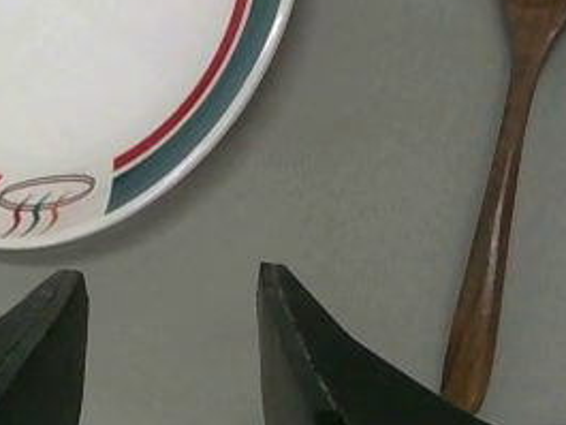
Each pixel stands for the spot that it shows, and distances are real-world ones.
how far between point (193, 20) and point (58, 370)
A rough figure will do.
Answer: 19 cm.
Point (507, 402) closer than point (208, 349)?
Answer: Yes.
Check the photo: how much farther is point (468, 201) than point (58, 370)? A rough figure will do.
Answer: 14 cm.
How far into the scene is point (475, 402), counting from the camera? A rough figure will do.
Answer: 23 cm.
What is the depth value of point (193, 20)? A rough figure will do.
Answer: 29 cm.
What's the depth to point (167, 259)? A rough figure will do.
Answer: 28 cm.
